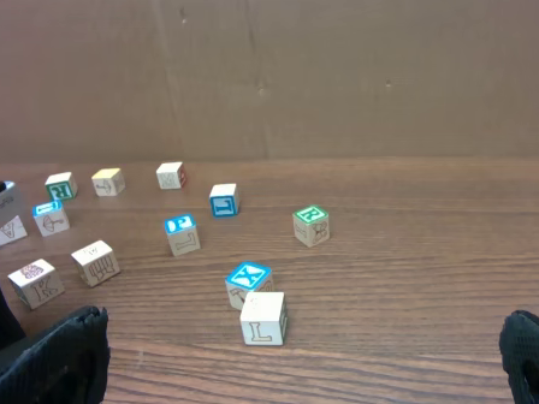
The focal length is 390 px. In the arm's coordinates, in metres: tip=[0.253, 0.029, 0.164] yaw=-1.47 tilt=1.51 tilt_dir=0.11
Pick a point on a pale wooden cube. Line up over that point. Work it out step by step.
Pale wooden cube: at (36, 283)
Spot straight below the gripper: below the picture
Offset right in the picture ≈ -0.270 m
Offset up in the picture ≈ 0.202 m
Picture right, in the arm's axes = (cos(yaw), sin(yaw)) = (cos(-1.47), sin(-1.47)) = (0.101, -0.995)
Picture up, in the arm's axes = (-sin(yaw), cos(yaw)) = (0.995, 0.101)
Move = offset right · picture right + offset up · picture up = -0.270 · (0.101, -0.995) + 0.202 · (0.995, 0.101) = (0.174, 0.289) m
New position = tip + move = (0.253, 0.029) + (0.174, 0.289) = (0.427, 0.318) m
Length of the move = √(0.174² + 0.289²) = 0.337 m
Lined up to begin with (within 0.02 m)? 0.337 ≥ 0.02, so no
